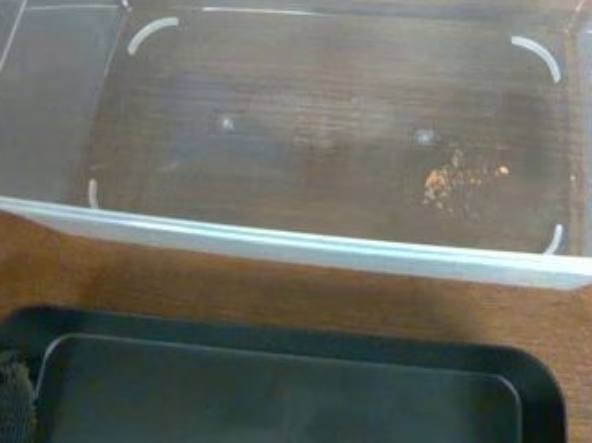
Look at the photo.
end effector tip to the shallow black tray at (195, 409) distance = 0.233 m.
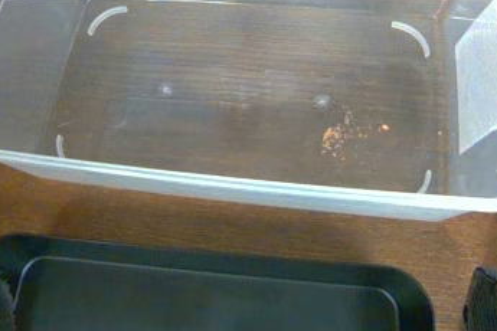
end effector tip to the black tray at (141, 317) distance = 0.230 m.
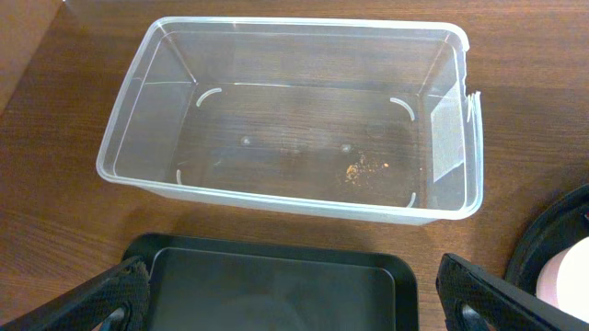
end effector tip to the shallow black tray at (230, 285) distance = 0.233 m.
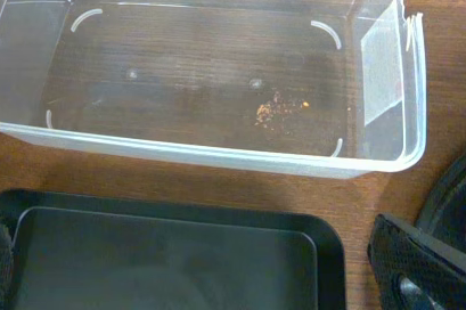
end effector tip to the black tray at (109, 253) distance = 0.232 m.
